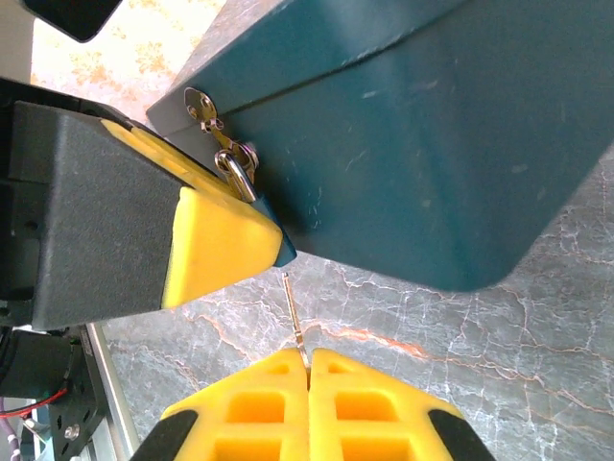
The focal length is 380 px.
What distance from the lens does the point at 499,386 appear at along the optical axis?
6.43 inches

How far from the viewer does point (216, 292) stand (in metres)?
0.311

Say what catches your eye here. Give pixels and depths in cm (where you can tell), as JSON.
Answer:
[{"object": "key", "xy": [293, 309]}, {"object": "padlock", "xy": [284, 252], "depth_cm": 12.6}]

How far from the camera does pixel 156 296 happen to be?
102mm

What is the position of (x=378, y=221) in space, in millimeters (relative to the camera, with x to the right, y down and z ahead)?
(15, -1, 85)

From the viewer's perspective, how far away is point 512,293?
175mm

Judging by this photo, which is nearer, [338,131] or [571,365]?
[338,131]

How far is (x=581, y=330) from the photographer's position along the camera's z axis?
15.4 centimetres

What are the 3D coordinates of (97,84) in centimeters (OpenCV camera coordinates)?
(-33.8, -22.5, 58.8)

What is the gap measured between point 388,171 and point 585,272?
0.139 m

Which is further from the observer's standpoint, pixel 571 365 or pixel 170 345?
pixel 170 345

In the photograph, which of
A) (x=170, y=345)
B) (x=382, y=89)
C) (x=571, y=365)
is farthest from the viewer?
(x=170, y=345)

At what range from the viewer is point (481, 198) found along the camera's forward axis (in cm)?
6.9

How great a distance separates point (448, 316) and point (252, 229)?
4.89 inches

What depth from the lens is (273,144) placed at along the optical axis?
10.3 centimetres

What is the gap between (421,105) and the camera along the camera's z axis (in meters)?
0.062

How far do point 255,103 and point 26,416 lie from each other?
19.57 inches

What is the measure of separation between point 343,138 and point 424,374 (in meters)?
0.149
